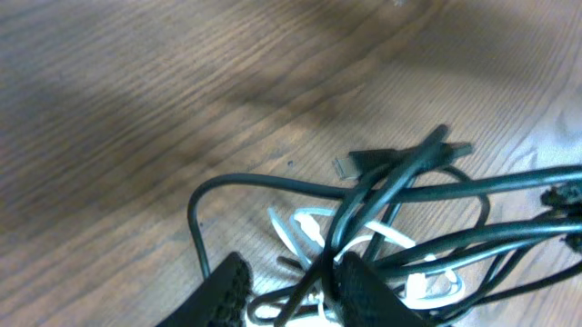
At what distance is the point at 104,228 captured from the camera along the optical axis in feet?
0.636

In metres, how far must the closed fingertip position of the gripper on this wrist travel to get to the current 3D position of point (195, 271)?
0.134

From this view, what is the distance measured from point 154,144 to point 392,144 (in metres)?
0.200

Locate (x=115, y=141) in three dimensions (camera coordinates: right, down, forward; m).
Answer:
(-0.125, -0.016, 0.206)

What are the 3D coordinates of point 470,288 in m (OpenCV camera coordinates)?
(0.160, 0.113, 0.264)

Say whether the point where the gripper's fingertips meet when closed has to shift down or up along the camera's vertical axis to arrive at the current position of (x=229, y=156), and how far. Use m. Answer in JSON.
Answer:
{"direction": "up", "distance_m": 0.039}

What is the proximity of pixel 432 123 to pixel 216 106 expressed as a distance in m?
0.205

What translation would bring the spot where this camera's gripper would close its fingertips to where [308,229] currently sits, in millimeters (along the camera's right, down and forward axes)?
(13, 17, 134)

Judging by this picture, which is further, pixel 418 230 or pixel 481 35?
pixel 481 35

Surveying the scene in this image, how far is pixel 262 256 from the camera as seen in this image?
21.9 centimetres

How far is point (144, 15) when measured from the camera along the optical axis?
0.230 meters

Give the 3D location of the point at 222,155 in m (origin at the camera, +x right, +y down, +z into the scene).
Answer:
(-0.054, -0.006, 0.225)

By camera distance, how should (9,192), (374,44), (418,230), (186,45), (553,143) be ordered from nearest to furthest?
(9,192), (186,45), (418,230), (374,44), (553,143)

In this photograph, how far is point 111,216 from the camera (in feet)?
0.645

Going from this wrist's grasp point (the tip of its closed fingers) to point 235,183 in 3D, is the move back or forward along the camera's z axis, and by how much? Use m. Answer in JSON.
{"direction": "forward", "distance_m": 0.128}

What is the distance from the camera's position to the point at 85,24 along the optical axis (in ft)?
0.709

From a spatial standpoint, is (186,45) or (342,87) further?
(342,87)

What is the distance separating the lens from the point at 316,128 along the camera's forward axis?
0.828ft

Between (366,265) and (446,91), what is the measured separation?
0.920ft

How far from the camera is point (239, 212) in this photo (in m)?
0.221

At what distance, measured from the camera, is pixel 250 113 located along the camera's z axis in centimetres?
23.9

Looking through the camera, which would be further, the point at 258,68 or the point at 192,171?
the point at 258,68

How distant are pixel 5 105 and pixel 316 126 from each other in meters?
0.217

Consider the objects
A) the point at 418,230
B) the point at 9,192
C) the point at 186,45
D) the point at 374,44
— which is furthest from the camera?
the point at 374,44

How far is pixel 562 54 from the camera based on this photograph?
14.58 inches

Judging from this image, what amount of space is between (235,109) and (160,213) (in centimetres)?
9.6

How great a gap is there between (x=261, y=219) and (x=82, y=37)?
0.615 feet
